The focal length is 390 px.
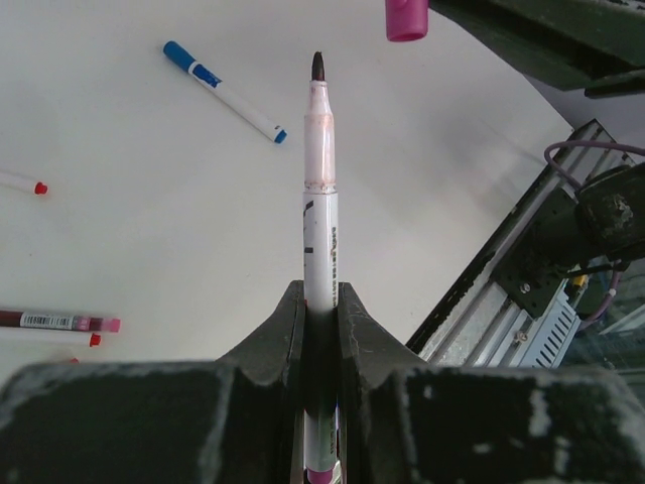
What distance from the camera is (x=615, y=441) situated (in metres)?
0.031

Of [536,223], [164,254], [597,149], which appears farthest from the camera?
[597,149]

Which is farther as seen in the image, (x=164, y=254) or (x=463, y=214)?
(x=463, y=214)

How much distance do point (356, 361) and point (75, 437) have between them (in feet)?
0.170

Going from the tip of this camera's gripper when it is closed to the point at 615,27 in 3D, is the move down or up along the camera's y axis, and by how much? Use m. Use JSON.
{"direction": "up", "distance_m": 0.071}

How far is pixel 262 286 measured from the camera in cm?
33.3

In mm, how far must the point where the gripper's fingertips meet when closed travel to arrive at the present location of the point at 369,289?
228

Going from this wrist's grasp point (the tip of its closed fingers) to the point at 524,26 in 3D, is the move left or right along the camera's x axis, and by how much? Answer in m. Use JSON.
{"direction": "right", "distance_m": 0.060}

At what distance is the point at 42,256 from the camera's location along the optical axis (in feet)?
0.918

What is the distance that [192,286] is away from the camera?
1.021 ft

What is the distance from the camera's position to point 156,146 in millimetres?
344

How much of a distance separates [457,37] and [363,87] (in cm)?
23.2

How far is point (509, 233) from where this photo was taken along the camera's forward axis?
0.466 m

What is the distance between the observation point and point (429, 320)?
15.23 inches

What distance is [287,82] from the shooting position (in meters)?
0.430

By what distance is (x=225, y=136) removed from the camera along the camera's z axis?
0.374 m

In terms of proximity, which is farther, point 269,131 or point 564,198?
point 564,198

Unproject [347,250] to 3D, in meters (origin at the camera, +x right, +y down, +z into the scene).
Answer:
(0.021, 0.007, 0.378)

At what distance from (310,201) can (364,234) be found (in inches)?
11.43

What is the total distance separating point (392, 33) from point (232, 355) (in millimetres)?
89

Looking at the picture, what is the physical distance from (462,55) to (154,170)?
47.9 cm

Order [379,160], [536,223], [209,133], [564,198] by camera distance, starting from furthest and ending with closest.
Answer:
[564,198]
[536,223]
[379,160]
[209,133]

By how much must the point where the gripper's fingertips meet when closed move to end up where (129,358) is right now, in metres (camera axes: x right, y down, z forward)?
(-0.137, 0.064, 0.127)

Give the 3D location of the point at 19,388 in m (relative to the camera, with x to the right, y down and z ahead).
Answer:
(-0.027, 0.013, 0.034)

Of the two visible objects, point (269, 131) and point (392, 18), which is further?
point (269, 131)

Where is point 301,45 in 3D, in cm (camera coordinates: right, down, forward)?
(-2.8, -23.2, 46.0)

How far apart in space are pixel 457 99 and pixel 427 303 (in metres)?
0.304
